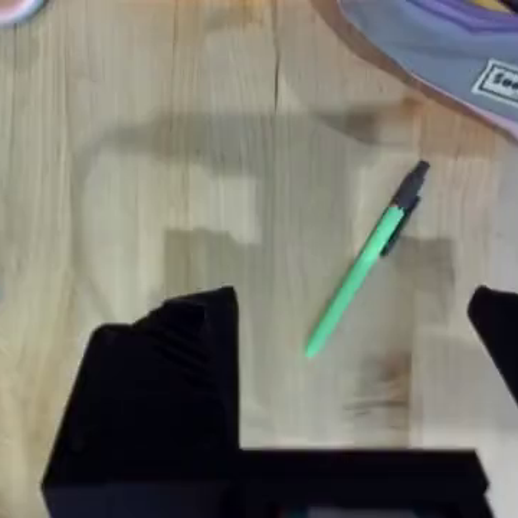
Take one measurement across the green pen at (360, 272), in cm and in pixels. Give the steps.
Real size: about 14.4 cm
Edge pixels: (310, 356), (427, 163)
Apparent size = sqrt((427 - 310)^2 + (356 - 163)^2) = 226 px
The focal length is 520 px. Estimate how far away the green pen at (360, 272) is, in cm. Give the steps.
Distance = focal length * real size / apparent size = 520 * 14.4 / 226 = 33.1 cm
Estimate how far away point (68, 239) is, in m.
0.36
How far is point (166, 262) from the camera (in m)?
0.35
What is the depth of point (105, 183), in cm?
35.1
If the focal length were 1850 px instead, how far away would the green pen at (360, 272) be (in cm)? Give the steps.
Distance = focal length * real size / apparent size = 1850 * 14.4 / 226 = 117.9 cm
